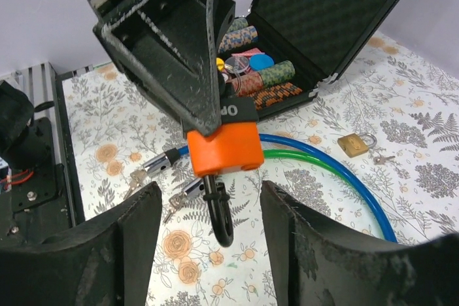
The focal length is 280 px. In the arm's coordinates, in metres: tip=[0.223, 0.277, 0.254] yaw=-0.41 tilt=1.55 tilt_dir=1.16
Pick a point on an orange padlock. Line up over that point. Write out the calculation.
Orange padlock: at (223, 148)
Spot straight below the gripper: (212, 199)
Gap right in the picture ≈ 0.008 m
Gap up in the picture ≈ 0.021 m
Picture right, in the arm's axes = (cos(yaw), sin(yaw)) = (cos(-0.41), sin(-0.41)) = (0.917, -0.399)
Picture up, in the arm's axes = (-sin(yaw), cos(yaw)) = (0.399, 0.917)
Move = gap right × picture right + gap up × picture up = 0.008 × (0.917, -0.399) + 0.021 × (0.399, 0.917) = (0.016, 0.016) m
Goal = tip + move = (0.223, 0.277) + (0.016, 0.016) = (0.239, 0.293) m
Length of the move = √(0.016² + 0.016²) = 0.023 m
Already lined up (within 0.02 m)? 0.023 ≥ 0.02, so no
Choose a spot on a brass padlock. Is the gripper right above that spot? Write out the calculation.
Brass padlock: at (353, 144)
Spot straight below the gripper: (212, 199)
Gap right in the picture ≈ 0.203 m
Gap up in the picture ≈ 0.209 m
Picture right, in the arm's axes = (cos(yaw), sin(yaw)) = (cos(-0.41), sin(-0.41)) = (0.917, -0.399)
Picture up, in the arm's axes = (-sin(yaw), cos(yaw)) = (0.399, 0.917)
Move = gap right × picture right + gap up × picture up = 0.203 × (0.917, -0.399) + 0.209 × (0.399, 0.917) = (0.270, 0.111) m
Goal = tip + move = (0.223, 0.277) + (0.270, 0.111) = (0.493, 0.388) m
Length of the move = √(0.270² + 0.111²) = 0.292 m
Lined up (within 0.02 m)? 0.292 ≥ 0.02, so no
